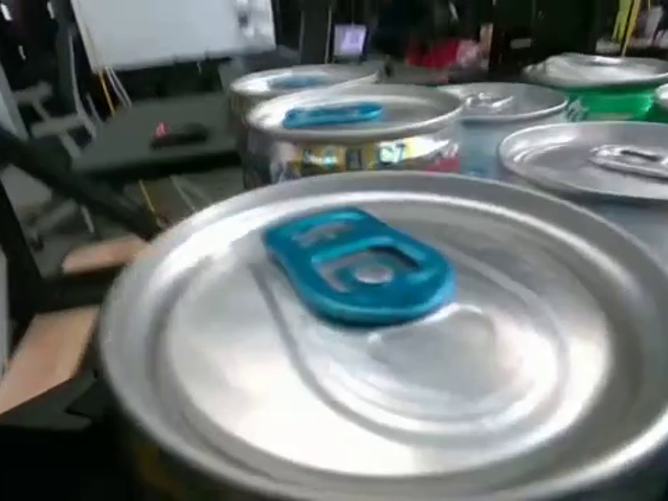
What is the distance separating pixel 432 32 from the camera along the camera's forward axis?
2.570 m

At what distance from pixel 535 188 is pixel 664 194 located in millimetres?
22

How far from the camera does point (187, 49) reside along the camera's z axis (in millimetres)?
2645

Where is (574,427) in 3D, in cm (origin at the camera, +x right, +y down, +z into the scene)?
(3.3, 2.4, 6.4)

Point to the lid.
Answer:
(390,327)

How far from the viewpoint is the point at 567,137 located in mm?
118

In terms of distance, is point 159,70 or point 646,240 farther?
point 159,70

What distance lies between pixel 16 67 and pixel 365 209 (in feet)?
11.628

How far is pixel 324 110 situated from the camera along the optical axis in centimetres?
10.8

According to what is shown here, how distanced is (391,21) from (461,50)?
635 mm

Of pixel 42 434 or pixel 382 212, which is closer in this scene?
pixel 42 434

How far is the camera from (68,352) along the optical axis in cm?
46.1

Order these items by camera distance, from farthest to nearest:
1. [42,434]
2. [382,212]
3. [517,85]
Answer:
[517,85], [382,212], [42,434]

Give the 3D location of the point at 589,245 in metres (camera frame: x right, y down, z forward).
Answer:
(0.044, -0.001, 0.081)

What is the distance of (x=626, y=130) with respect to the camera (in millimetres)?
118

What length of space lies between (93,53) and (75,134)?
52.3cm

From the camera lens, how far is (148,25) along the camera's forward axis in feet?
8.302

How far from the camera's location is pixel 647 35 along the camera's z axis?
2.424 meters
